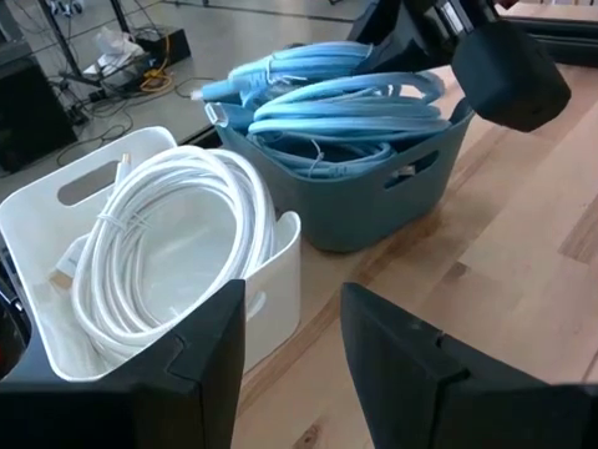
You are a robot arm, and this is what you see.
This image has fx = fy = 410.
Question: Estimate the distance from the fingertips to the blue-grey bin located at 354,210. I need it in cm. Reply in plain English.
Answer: Straight-line range from the fingertips to the blue-grey bin located at 354,210: 16.8 centimeters.

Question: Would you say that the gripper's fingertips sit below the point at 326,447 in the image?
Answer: No.

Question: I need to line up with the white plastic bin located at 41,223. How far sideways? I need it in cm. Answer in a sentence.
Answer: The off-center distance of the white plastic bin located at 41,223 from the gripper centerline is 17.4 centimeters to the left.

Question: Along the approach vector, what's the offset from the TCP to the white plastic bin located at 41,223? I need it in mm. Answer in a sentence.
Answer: Along the tool axis, the white plastic bin located at 41,223 sits beyond the tool tip by 191 millimeters.

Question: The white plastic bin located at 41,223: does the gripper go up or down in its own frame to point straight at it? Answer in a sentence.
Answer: To aim directly at the white plastic bin located at 41,223, the end effector must shift, in its own frame, down.

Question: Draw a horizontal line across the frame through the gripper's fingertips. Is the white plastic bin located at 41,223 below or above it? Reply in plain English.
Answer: The white plastic bin located at 41,223 appears above the gripper's fingertips in the frame.

